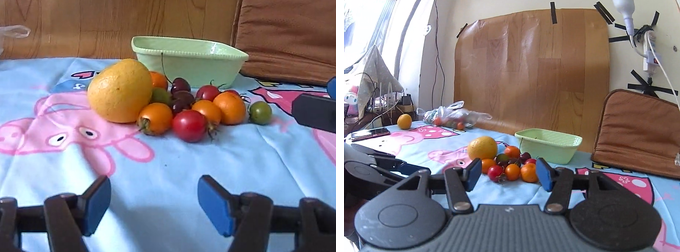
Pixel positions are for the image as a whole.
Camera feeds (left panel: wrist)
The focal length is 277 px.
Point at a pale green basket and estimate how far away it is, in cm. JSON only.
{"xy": [188, 60], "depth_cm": 37.0}
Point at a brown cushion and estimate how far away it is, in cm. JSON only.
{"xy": [296, 33], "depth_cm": 58.3}
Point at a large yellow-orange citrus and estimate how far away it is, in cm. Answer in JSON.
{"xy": [120, 91], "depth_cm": 25.0}
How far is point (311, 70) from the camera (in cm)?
59.0
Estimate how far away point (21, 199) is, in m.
0.168
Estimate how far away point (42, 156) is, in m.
0.213
